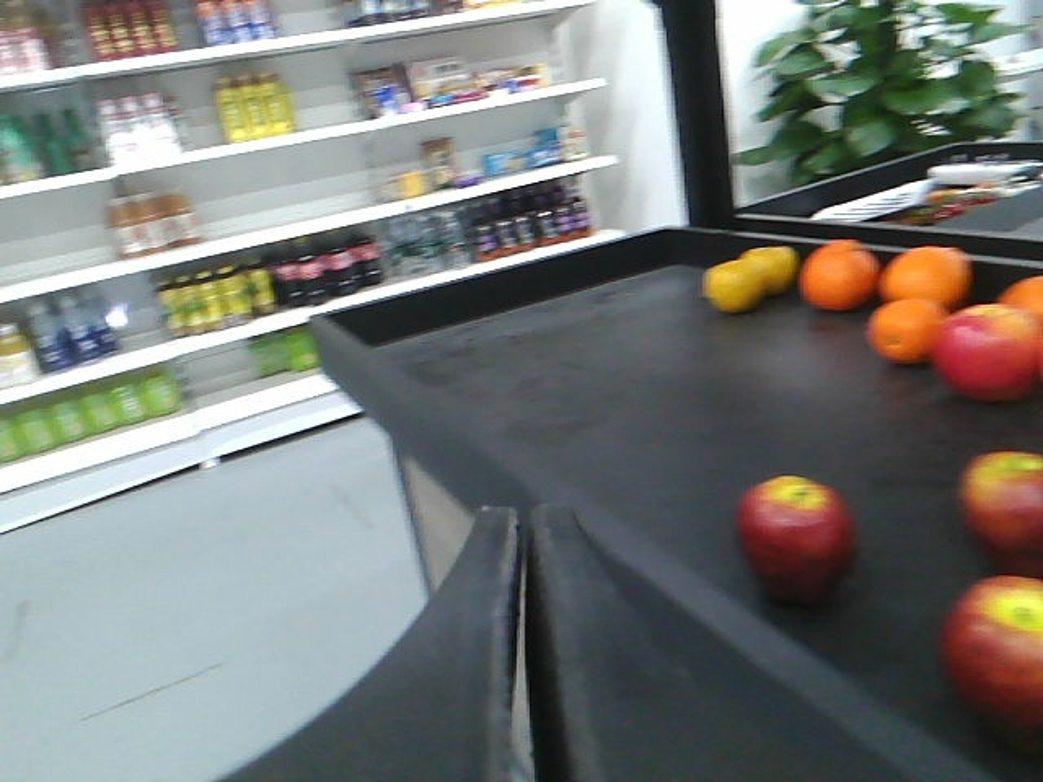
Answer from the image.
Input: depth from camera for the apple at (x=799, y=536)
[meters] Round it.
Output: 0.53 meters, roughly.
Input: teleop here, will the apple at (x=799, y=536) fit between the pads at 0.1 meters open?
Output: Yes
